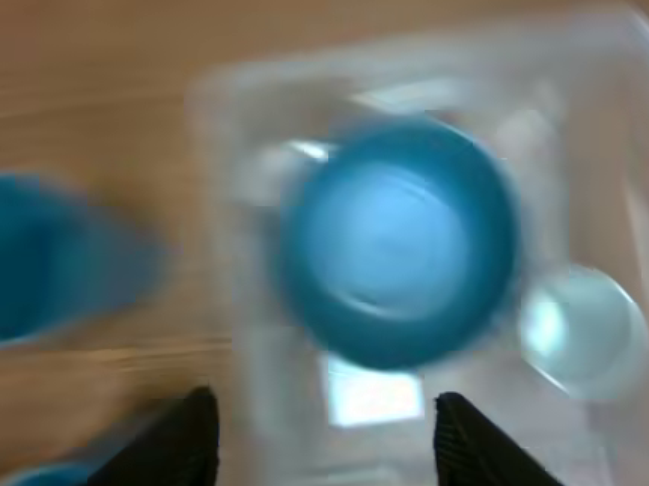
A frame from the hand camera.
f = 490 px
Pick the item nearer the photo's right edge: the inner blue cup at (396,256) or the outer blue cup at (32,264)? The inner blue cup.
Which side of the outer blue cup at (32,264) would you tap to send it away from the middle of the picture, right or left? Right.
